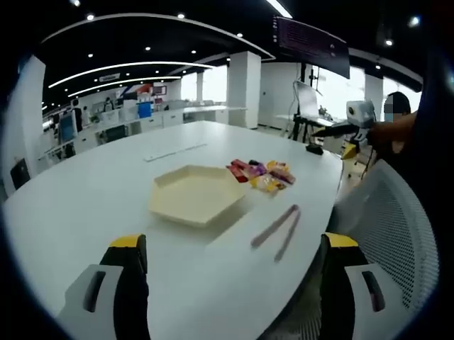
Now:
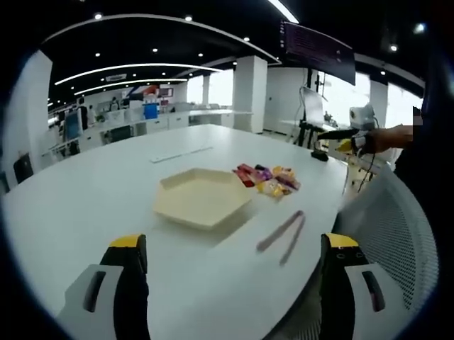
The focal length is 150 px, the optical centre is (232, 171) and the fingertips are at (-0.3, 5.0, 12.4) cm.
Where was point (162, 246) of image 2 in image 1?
[158, 244]
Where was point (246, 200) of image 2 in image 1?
[240, 195]
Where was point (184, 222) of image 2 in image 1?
[180, 220]
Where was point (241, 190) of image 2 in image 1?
[234, 186]
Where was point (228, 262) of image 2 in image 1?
[223, 259]
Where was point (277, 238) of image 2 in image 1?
[272, 233]
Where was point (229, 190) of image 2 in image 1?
[223, 186]
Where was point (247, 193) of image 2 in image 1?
[240, 189]
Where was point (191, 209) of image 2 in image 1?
[186, 206]
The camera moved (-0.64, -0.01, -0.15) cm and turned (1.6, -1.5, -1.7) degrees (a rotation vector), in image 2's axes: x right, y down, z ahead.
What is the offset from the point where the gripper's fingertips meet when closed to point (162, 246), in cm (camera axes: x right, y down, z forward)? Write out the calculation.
Match in image 1: (158, 244)
Lens distortion: too large to triangulate
Depth by eye ≈ 21.0 cm
Right of the camera ≈ -11.8 cm
Down from the camera ≈ 12.6 cm
Offset = (right, down, depth) − fingertips = (-11.8, 12.6, 21.0) − (-0.3, 5.0, 12.4) = (-11.5, 7.6, 8.6) cm
Between the fingers? no
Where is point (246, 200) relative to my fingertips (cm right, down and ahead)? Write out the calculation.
Match in image 1: (240, 195)
Lens distortion: small
Without the rotation = (240, 195) rotated by (-1.6, 1.5, 1.7) degrees = (243, 200)
Shift in x = 243 − 246 = -3 px, too small to triangulate
Depth by eye ≈ 30.6 cm
Right of the camera = (x − centre x) × depth ÷ focal length = (246 − 232) × 30.6 ÷ 150 = 2.9 cm
Down from the camera = (y − centre y) × depth ÷ focal length = (200 − 171) × 30.6 ÷ 150 = 5.9 cm
Offset = (right, down, depth) − fingertips = (2.9, 5.9, 30.6) − (-0.3, 5.0, 12.4) = (3.2, 0.9, 18.2) cm
Between the fingers? no
